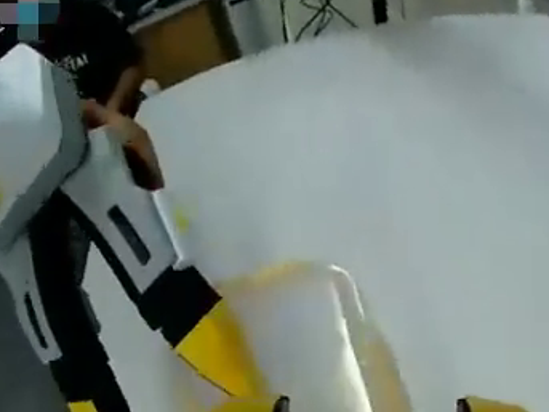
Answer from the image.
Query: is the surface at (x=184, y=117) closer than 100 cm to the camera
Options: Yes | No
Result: Yes
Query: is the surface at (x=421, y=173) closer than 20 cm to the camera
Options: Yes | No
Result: No
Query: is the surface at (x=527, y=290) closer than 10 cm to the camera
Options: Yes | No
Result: No
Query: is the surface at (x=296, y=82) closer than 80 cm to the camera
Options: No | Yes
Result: Yes
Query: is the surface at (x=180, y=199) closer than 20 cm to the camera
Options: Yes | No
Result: No
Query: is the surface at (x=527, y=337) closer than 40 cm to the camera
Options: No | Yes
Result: Yes
